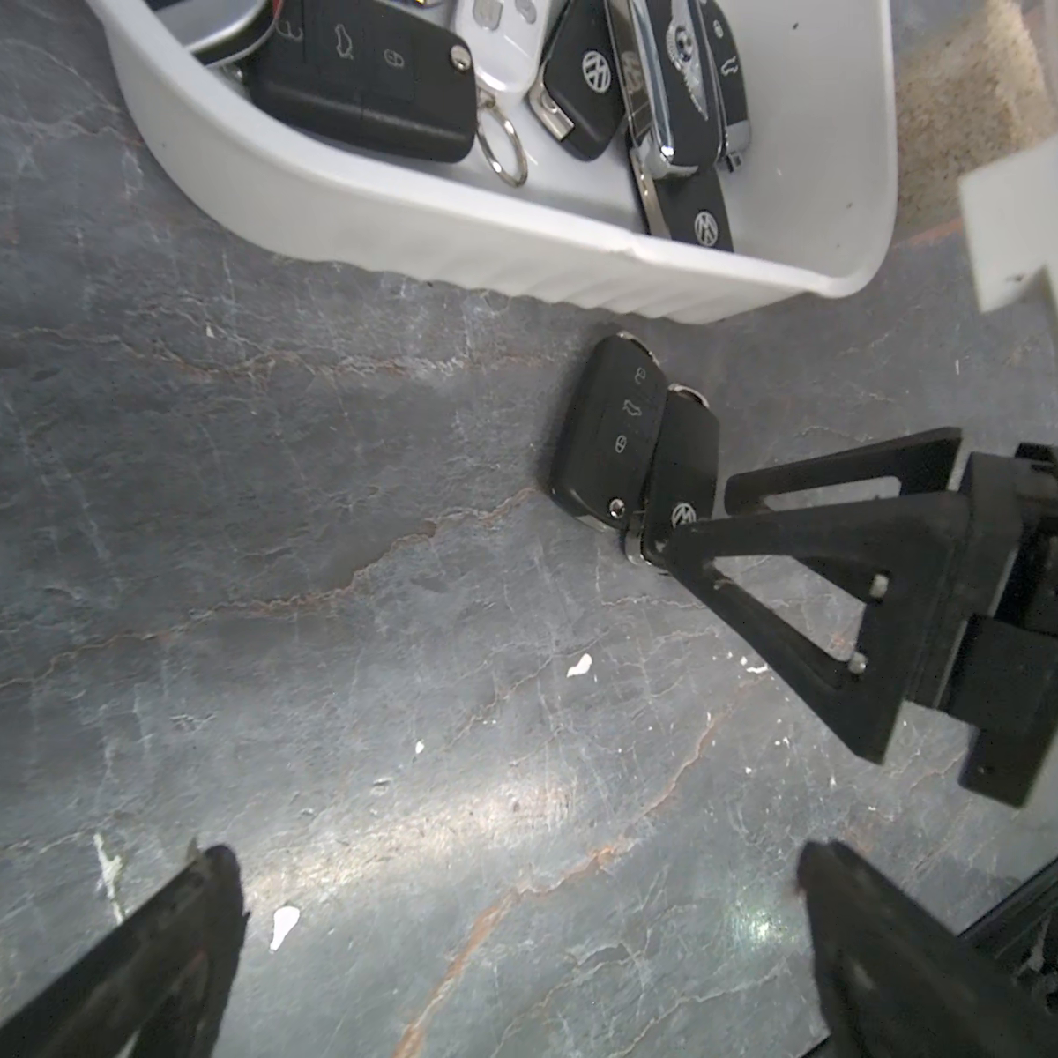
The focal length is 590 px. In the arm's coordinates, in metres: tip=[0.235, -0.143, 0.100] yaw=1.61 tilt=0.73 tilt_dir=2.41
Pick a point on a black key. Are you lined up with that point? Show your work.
Black key: pixel (600, 460)
Spot straight below the gripper: (351, 725)
Offset right in the picture ≈ 0.080 m
Offset up in the picture ≈ 0.077 m
Picture right, in the arm's axes = (cos(yaw), sin(yaw)) = (cos(1.61), sin(1.61)) = (-0.039, 0.999)
Picture up, in the arm's axes = (-sin(yaw), cos(yaw)) = (-0.999, -0.039)
Move = offset right × picture right + offset up × picture up = 0.080 × (-0.039, 0.999) + 0.077 × (-0.999, -0.039) = (-0.080, 0.077) m
Target = tip + move = (0.235, -0.143) + (-0.080, 0.077) = (0.155, -0.066) m
Distance to move = √((-0.080)² + 0.077²) = 0.111 m
Lined up (within 0.02 m)? 0.111 ≥ 0.02, so no
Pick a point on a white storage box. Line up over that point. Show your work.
White storage box: pixel (324, 204)
Spot straight below the gripper: (351, 725)
Offset right in the picture ≈ -0.023 m
Offset up in the picture ≈ 0.114 m
Picture right, in the arm's axes = (cos(yaw), sin(yaw)) = (cos(1.61), sin(1.61)) = (-0.039, 0.999)
Picture up, in the arm's axes = (-sin(yaw), cos(yaw)) = (-0.999, -0.039)
Move = offset right × picture right + offset up × picture up = -0.023 × (-0.039, 0.999) + 0.114 × (-0.999, -0.039) = (-0.113, -0.027) m
Target = tip + move = (0.235, -0.143) + (-0.113, -0.027) = (0.122, -0.170) m
Distance to move = √((-0.113)² + (-0.027)²) = 0.116 m
Lined up before the move (within 0.02 m)? 0.116 ≥ 0.02, so no
